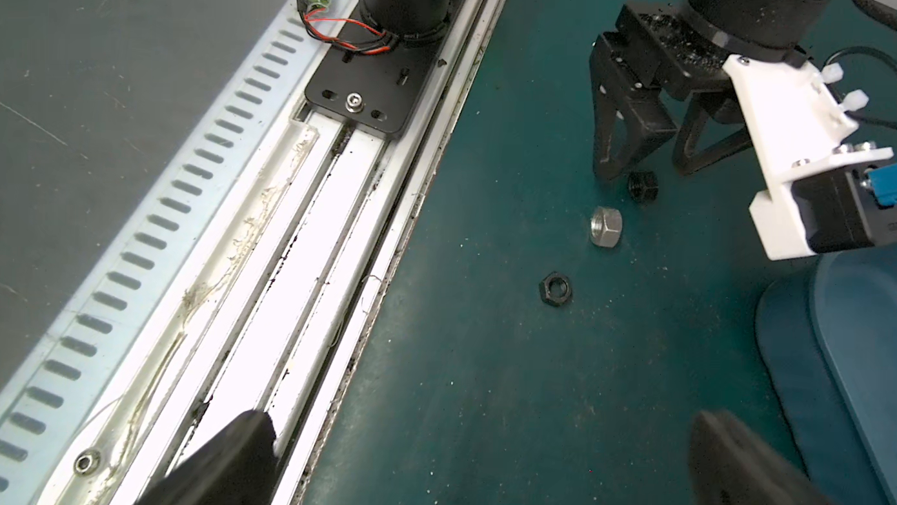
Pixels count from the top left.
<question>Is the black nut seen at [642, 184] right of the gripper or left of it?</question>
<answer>Right</answer>
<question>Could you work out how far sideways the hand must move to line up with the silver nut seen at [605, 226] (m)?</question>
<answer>0.090 meters right</answer>
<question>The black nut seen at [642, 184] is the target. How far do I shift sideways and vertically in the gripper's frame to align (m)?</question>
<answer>0.127 meters right and 0.057 meters down</answer>
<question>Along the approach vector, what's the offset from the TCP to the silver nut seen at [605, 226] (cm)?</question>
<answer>19.9 centimeters</answer>
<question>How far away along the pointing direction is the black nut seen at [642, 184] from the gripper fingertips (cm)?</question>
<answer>23.9 centimeters</answer>
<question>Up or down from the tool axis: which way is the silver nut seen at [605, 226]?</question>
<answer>Down</answer>
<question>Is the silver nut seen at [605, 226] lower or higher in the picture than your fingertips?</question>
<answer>Higher</answer>
